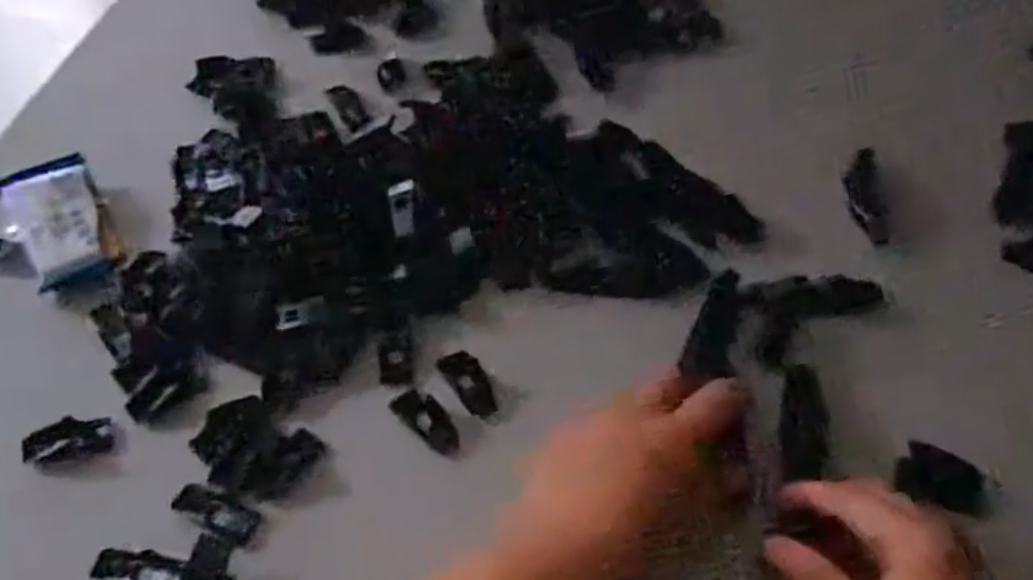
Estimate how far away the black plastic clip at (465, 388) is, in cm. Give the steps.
Opposite edges: (450, 354), (493, 414)
Real span ≈ 3.8 cm
Span in pixels = √((493 − 450)² + (414 − 354)²) = 74 px
Focal length ≈ 850 px
Distance = focal length × real span / span in pixels = 850 × 3.8 / 74 = 43.6 cm
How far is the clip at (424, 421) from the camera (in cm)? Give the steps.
Opposite edges: (401, 394), (458, 450)
Real span ≈ 4.0 cm
Span in pixels = √((458 − 401)² + (450 − 394)²) = 80 px
Distance = focal length × real span / span in pixels = 850 × 4.0 / 80 = 42.5 cm
